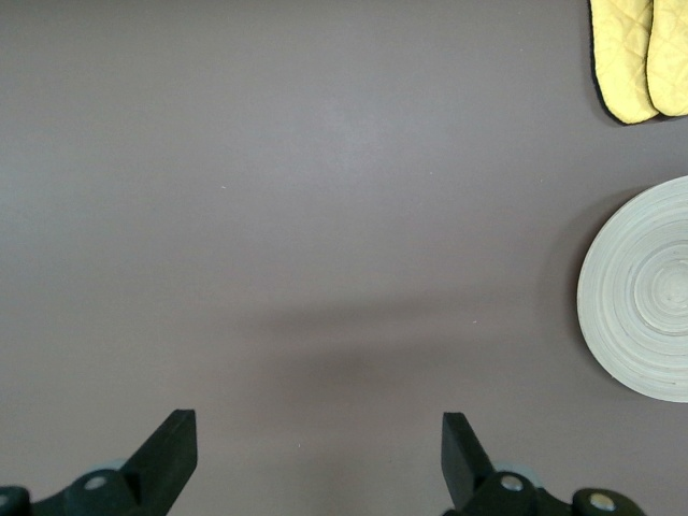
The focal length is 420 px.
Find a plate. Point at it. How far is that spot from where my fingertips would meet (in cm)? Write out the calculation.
Where the fingertips would meet: pixel (321, 420), depth ≈ 16.4 cm
Plate: pixel (634, 273), depth ≈ 54.4 cm
Forward = object depth - fingertip depth = 54.4 - 16.4 = 38.0 cm
Right of the fingertips ≈ 38.9 cm
Down from the fingertips ≈ -4.8 cm
Distance = √(forward² + right² + down²) = √(38.0² + 38.9² + (-4.8)²) = 54.6 cm
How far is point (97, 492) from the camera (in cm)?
10.0
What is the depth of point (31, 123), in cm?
56.5
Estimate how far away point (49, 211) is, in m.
0.580
